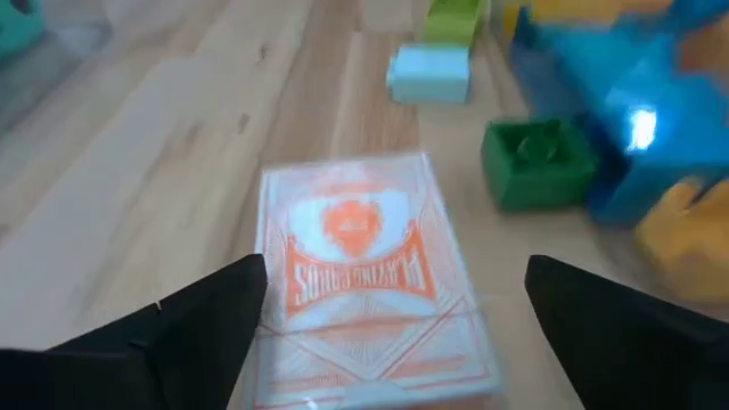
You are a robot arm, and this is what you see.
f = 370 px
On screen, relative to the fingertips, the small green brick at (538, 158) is higher.
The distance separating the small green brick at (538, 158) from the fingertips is 7 cm.
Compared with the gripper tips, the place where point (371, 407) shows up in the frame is lower.
